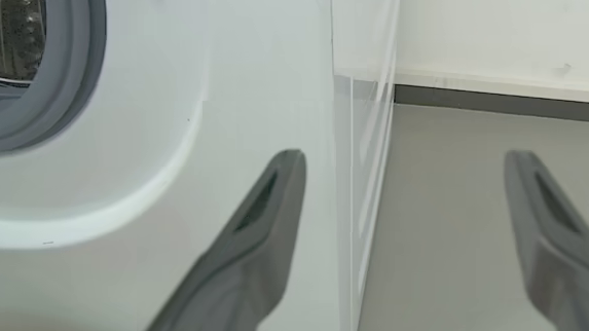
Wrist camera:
Prompt: Find the depth of the surface at column 432, row 64.
a. 35.9 inches
b. 54.7 inches
c. 126.9 inches
d. 83.3 inches
Response: a. 35.9 inches

Prompt: Find the depth of the surface at column 563, row 10.
a. 64.3 inches
b. 30.0 inches
Response: b. 30.0 inches

Prompt: Find the depth of the surface at column 184, row 74.
a. 12.5 inches
b. 6.6 inches
Response: a. 12.5 inches

Prompt: Find the depth of the surface at column 195, row 155.
a. 7.3 inches
b. 13.3 inches
Response: b. 13.3 inches

Prompt: Find the depth of the surface at column 426, row 59.
a. 8.8 inches
b. 35.9 inches
c. 17.8 inches
Response: b. 35.9 inches

